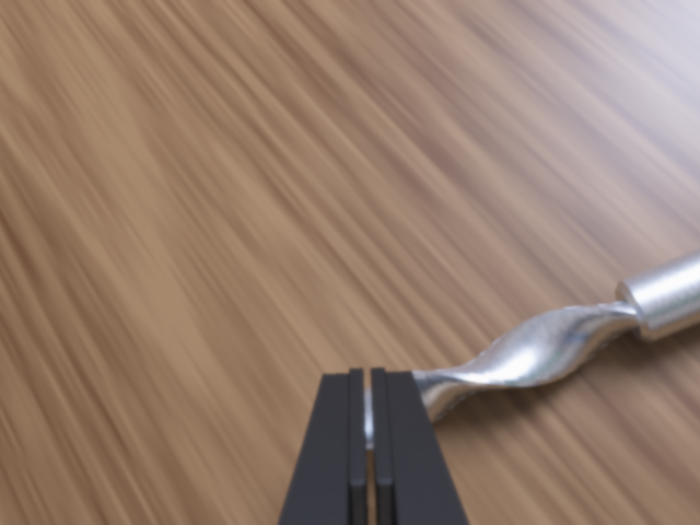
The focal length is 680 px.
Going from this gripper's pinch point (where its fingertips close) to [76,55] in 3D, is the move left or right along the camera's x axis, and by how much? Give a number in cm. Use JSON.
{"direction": "left", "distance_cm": 7.3}

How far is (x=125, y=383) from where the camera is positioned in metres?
0.141

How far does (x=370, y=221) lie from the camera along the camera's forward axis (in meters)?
0.138

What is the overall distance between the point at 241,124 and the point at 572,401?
0.092m

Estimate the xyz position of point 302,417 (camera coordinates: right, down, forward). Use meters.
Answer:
(-0.009, 0.029, 0.129)

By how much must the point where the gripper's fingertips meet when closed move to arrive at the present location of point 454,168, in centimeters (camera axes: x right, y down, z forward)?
(1.8, -4.2, 2.7)

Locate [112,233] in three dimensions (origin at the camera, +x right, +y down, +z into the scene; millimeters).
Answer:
(-54, -7, 154)

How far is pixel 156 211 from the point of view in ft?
0.501

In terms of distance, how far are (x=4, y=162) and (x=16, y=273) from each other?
0.031 metres

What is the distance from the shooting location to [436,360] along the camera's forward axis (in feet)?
0.413

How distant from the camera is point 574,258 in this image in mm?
125

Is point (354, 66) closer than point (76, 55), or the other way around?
point (354, 66)

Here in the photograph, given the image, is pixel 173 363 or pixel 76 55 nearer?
pixel 173 363

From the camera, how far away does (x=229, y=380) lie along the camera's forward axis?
135 millimetres

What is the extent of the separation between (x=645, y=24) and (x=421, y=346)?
0.259 ft

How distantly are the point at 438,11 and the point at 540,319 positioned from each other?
0.246 ft

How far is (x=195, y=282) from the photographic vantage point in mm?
144

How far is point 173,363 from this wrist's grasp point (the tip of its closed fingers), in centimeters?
4.9

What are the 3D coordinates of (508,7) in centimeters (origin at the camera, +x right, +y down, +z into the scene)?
(3.4, -5.5, 14.6)

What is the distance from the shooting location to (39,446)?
14.2cm

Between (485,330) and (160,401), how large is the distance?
0.218 ft

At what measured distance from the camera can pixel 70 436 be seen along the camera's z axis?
14.1 centimetres
